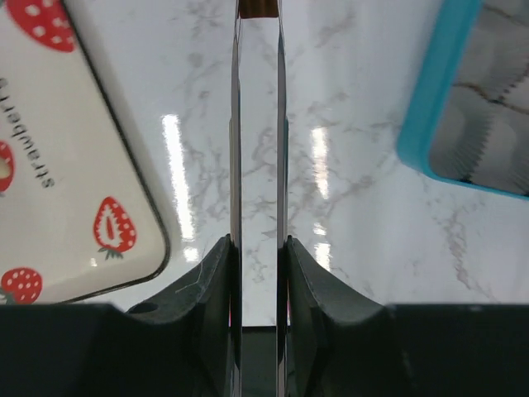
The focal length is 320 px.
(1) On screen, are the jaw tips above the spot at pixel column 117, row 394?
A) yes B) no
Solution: A
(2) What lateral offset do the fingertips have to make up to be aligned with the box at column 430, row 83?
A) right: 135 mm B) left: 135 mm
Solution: A
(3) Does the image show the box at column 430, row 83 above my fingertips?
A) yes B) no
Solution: A
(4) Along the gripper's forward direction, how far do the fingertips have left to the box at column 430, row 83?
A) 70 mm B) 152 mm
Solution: B
